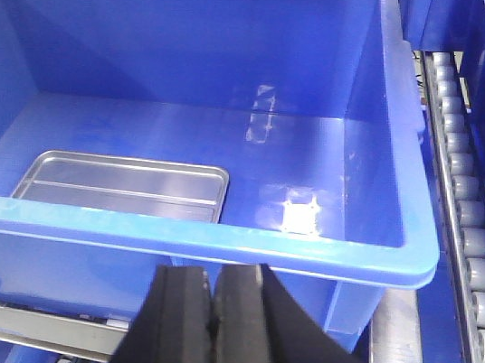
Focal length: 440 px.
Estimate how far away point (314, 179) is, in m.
0.499
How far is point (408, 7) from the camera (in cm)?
62.0
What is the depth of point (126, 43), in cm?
55.7
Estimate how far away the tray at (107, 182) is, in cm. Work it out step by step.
Physical span ≈ 23.9 cm
Opposite edges: (26, 174), (225, 196)
Apparent span = √((225 − 26)² + (196 − 174)²) = 200 px
Depth = focal length × physical span / apparent span = 440 × 23.9 / 200 = 52.6 cm
